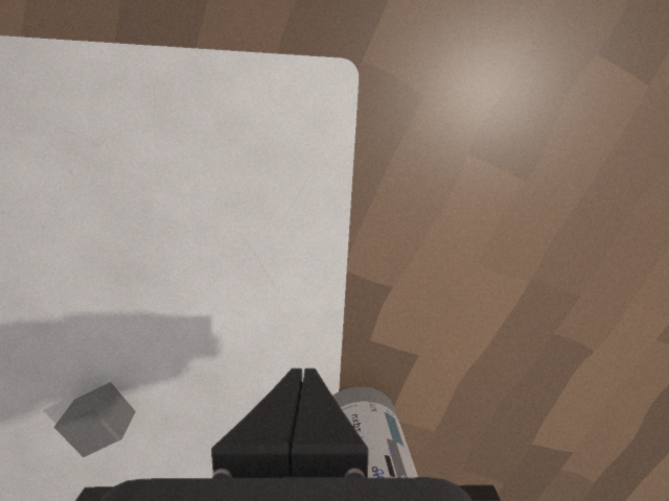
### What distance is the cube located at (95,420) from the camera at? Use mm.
235 mm

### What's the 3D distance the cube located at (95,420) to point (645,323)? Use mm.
359 mm

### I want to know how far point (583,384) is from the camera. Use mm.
299 mm

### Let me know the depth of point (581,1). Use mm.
213 mm

